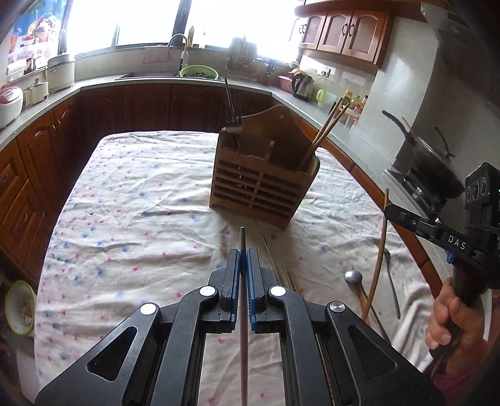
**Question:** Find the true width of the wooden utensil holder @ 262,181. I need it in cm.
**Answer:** The wooden utensil holder @ 262,181: about 14.5 centimeters.

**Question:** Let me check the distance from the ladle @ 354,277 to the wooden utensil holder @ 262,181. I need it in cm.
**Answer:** Close to 22.8 centimeters.

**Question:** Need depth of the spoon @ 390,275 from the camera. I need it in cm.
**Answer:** Approximately 29.7 centimeters.

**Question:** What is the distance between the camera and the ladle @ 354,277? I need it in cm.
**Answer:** The depth is 27.1 centimeters.

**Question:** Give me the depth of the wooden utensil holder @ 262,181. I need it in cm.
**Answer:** Approximately 27.9 centimeters.

